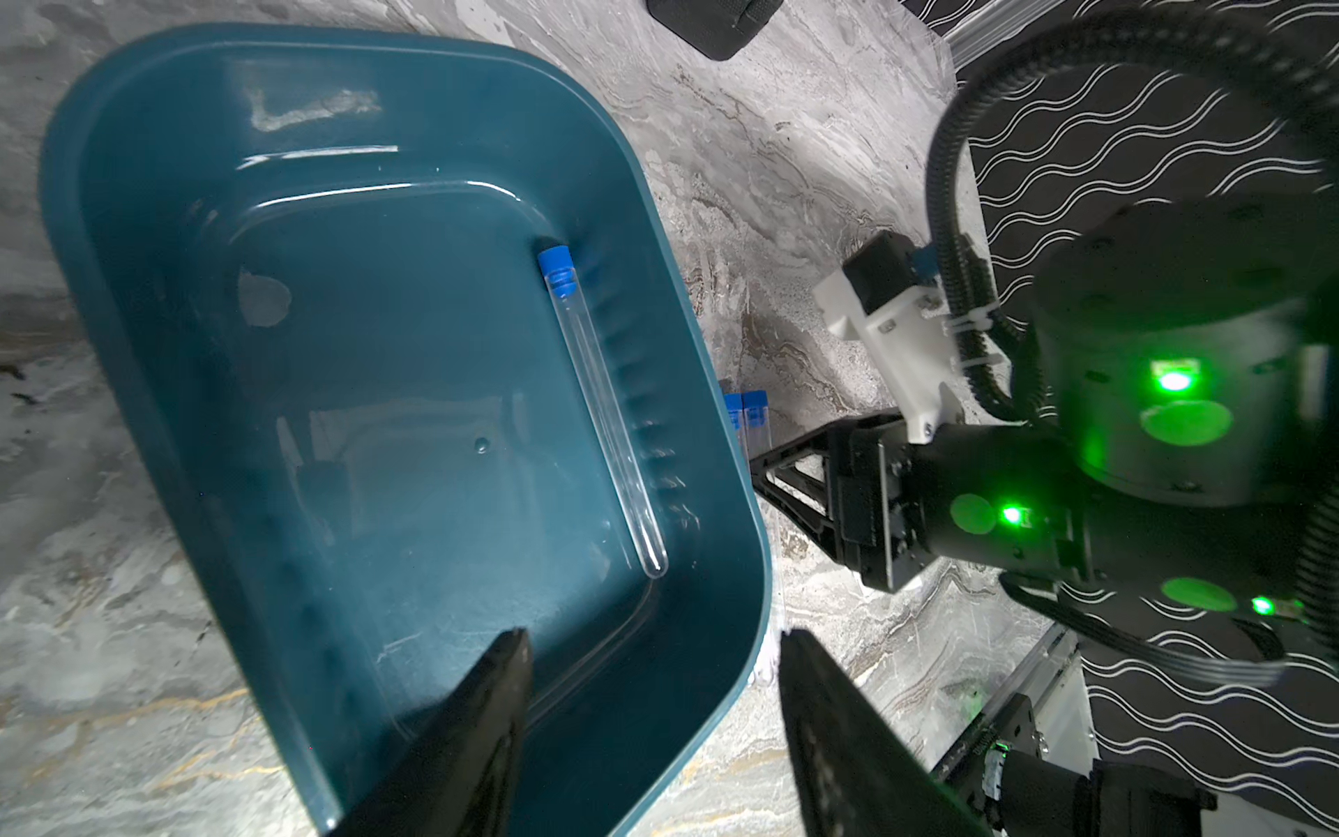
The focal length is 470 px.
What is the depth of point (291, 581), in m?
0.150
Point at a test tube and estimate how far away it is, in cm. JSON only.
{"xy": [555, 259], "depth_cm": 22.1}
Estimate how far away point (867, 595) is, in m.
0.350
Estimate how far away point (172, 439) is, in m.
0.105
